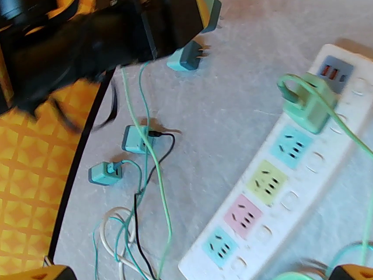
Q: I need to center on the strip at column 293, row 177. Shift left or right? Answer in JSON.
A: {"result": "right"}
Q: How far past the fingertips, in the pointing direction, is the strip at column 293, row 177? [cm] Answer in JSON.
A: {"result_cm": 15.5}
